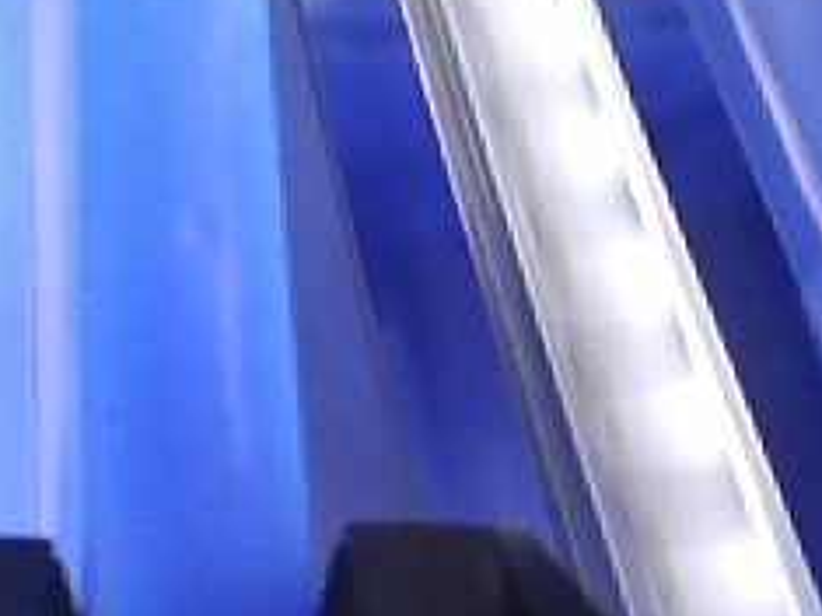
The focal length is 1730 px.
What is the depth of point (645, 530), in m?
0.371
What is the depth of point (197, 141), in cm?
13.8
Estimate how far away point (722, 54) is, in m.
0.421
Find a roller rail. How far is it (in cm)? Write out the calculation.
Position in the image: (536, 166)
Endpoints: (453, 186), (637, 118)
Size in pixels = √((637 - 453)² + (186 - 118)²) = 196 px
Physical size ≈ 4.9 cm
Distance from the camera = focal length · physical size / size in pixels = 1730 · 4.9 / 196 = 43.2 cm
